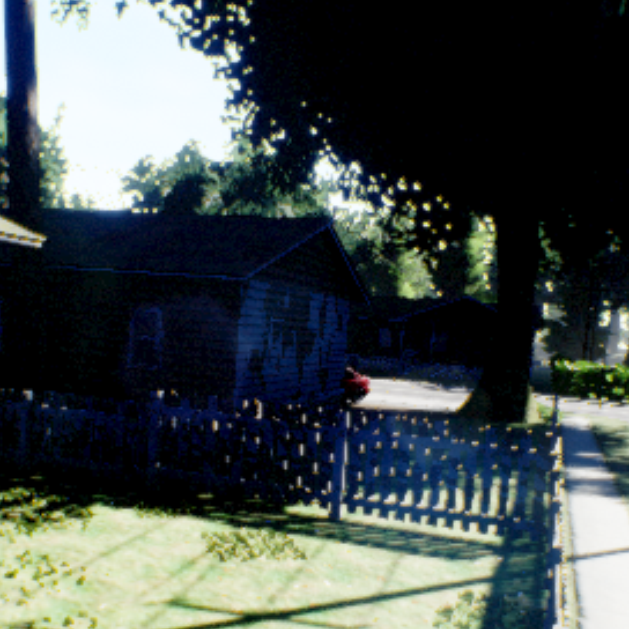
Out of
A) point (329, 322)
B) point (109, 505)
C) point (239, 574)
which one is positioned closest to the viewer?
point (239, 574)

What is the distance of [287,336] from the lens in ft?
72.7

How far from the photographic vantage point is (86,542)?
1071 cm

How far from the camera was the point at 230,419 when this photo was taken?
1383 centimetres

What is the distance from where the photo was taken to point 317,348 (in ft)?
82.2

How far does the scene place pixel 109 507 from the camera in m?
12.7

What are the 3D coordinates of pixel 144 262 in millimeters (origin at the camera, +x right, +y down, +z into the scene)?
(-4176, -1180, 18684)

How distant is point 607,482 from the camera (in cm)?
1808

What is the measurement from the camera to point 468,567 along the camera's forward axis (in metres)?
10.7

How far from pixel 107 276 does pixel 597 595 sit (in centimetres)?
1467

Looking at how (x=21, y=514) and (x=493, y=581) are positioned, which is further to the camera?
(x=21, y=514)

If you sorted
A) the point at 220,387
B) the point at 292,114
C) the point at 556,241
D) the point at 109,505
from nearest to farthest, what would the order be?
1. the point at 109,505
2. the point at 220,387
3. the point at 292,114
4. the point at 556,241

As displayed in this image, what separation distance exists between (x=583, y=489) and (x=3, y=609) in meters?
13.3

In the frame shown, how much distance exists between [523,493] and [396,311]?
54772 millimetres

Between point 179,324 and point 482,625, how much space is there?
12.6 meters

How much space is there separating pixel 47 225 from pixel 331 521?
1529 centimetres

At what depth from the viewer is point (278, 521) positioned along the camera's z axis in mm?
12596

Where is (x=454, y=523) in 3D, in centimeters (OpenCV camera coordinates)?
(261, 392, 1328)

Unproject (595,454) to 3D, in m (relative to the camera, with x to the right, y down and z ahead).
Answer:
(8.87, 4.48, 22.71)

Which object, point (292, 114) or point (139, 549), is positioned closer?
point (139, 549)

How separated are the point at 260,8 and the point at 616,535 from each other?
70.6 feet

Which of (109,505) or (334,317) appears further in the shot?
(334,317)

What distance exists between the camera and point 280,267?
21252 mm
